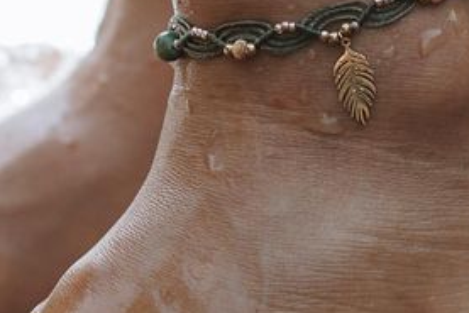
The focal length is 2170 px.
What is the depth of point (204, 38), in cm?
46.1
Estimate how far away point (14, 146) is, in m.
0.597
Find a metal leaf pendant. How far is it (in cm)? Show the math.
Location: (354, 83)
Opposite edges: (347, 44), (363, 124)
Apparent size = √((363 - 347)² + (124 - 44)²) = 82 px
Actual size ≈ 1.7 cm
Depth = focal length × actual size / apparent size = 2170 × 1.7 / 82 = 45.0 cm
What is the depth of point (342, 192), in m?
0.463
